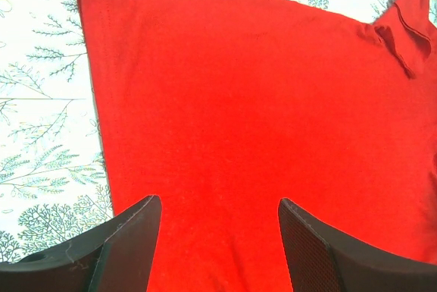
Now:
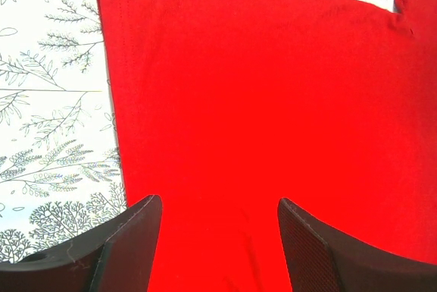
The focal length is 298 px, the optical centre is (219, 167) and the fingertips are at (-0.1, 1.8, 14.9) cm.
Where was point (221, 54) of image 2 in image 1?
[199, 62]
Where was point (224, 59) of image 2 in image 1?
[202, 67]
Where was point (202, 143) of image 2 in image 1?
[184, 146]
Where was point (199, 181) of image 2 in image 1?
[183, 183]
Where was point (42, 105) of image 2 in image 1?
[30, 113]
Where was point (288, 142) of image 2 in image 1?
[269, 144]
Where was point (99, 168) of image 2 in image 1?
[85, 172]
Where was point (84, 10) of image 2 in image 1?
[69, 24]
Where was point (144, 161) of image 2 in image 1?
[128, 164]
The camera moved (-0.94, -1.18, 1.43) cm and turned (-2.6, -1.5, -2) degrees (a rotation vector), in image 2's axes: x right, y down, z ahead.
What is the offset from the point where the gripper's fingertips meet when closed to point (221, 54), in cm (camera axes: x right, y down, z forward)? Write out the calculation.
Match in image 1: (199, 62)
Lens distortion: small
With the camera's turn undone = (199, 62) rotated by (2.6, 1.5, 2) degrees = (211, 46)
Parallax in x = 211 − 221 = -10 px
Pixels from centre = 211 − 219 = -8 px
Depth = (focal length × move right − pixels from centre × move ahead) ÷ parallax = (298 × (-0.94) − (-8) × 1.43) ÷ (-10) = (-280.12 − (-11.44)) ÷ (-10) = -268.68 ÷ (-10) = 26.9 cm
Right of the camera = (x − centre x) × depth ÷ focal length = (221 − 219) × 26.9 ÷ 298 = 0.2 cm
Down from the camera = (y − centre y) × depth ÷ focal length = (54 − 167) × 26.9 ÷ 298 = -10.2 cm
Offset = (right, down, depth) − fingertips = (0.2, -10.2, 26.9) − (-0.1, 1.8, 14.9) = (0.3, -12.0, 12.0) cm
Would the fingertips close on that exact spot? no
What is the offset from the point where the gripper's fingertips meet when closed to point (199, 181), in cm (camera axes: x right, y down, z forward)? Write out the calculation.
Match in image 1: (183, 183)
Lens distortion: small
With the camera's turn undone = (183, 183) rotated by (2.6, 1.5, 2) degrees = (191, 168)
Parallax in y = 168 − 181 = -13 px
Pixels from centre = 168 − 167 = 1 px
Depth = (focal length × move down − pixels from centre × move ahead) ÷ parallax = (298 × (-1.18) − 1 × 1.43) ÷ (-13) = (-351.64 − 1.43) ÷ (-13) = -353.07 ÷ (-13) = 27.2 cm
Right of the camera = (x − centre x) × depth ÷ focal length = (199 − 219) × 27.2 ÷ 298 = -1.8 cm
Down from the camera = (y − centre y) × depth ÷ focal length = (181 − 167) × 27.2 ÷ 298 = 1.3 cm
Offset = (right, down, depth) − fingertips = (-1.8, 1.3, 27.2) − (-0.1, 1.8, 14.9) = (-1.7, -0.5, 12.3) cm
Would the fingertips close on that exact spot? no
